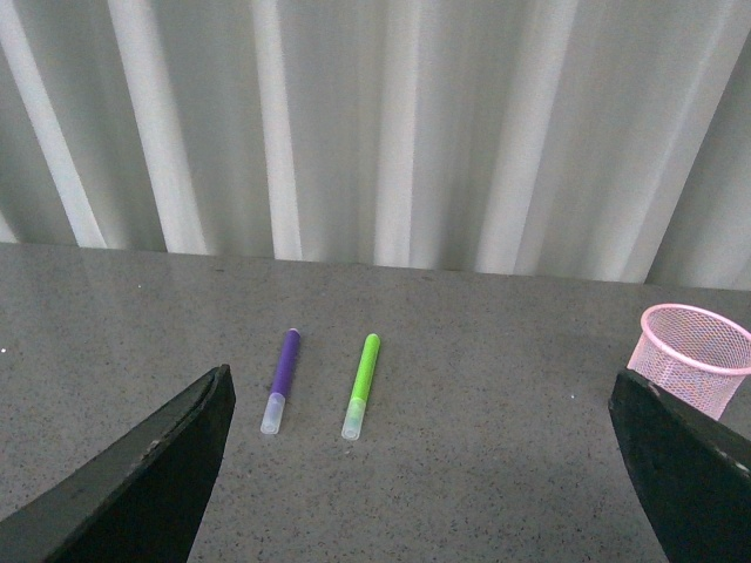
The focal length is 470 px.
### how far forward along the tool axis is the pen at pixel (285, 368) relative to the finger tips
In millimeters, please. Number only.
286

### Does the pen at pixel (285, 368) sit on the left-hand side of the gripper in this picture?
yes

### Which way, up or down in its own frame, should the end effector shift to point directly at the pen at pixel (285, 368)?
down

